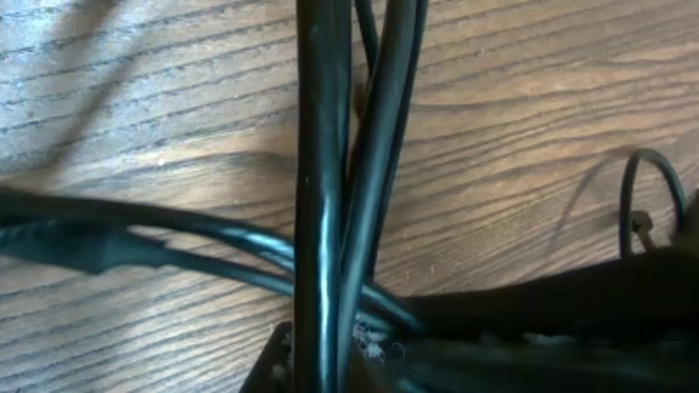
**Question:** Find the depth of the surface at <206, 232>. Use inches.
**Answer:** 6.2in.

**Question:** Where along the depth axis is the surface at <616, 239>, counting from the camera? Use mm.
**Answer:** 306mm.

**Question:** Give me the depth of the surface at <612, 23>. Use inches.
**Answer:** 10.9in.

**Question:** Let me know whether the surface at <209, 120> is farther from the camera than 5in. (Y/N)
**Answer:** Y.

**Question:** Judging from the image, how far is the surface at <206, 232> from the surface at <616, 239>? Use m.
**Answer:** 0.234m.

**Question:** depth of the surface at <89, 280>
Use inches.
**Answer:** 5.7in.

